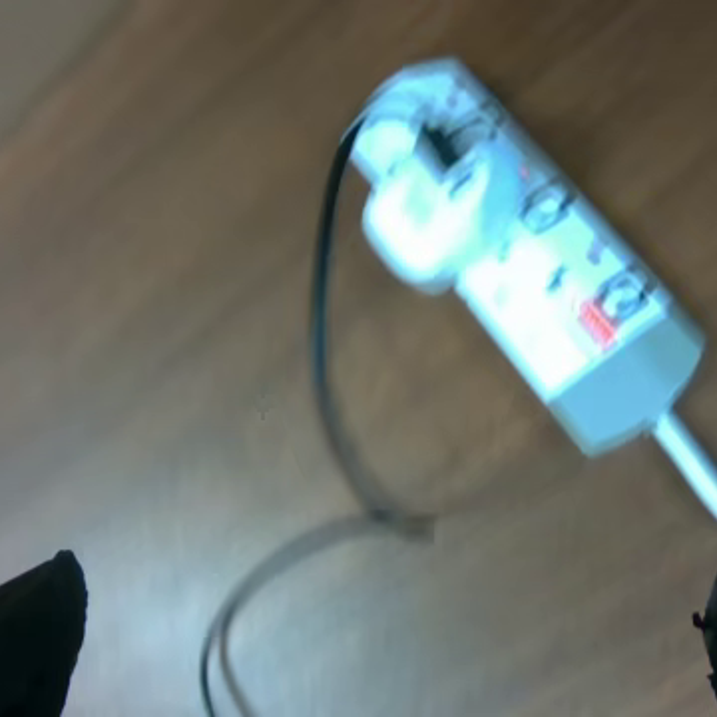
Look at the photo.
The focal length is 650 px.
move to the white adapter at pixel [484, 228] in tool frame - Right: 1 in, up: 0 in and forward: 8 in
